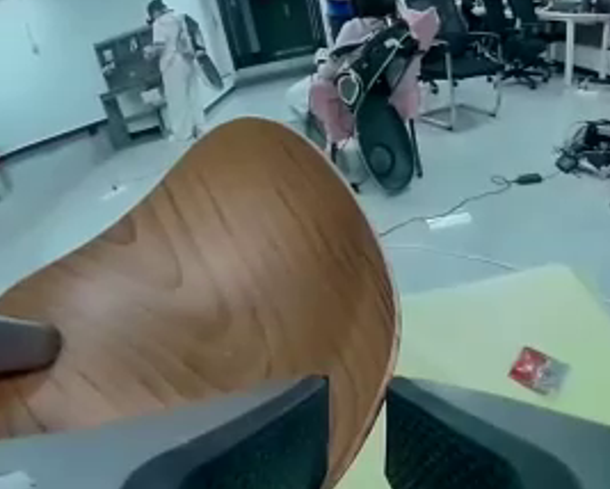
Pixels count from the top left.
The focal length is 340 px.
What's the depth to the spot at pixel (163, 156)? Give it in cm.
I'd estimate 320.5 centimetres.
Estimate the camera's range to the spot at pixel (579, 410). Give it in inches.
It's about 13.1 inches away.
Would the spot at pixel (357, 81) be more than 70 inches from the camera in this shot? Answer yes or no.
no
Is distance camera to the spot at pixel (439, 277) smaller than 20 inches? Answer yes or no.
no
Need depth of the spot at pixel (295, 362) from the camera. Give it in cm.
It's 17.1 centimetres away.
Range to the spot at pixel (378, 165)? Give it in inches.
Around 65.1 inches.
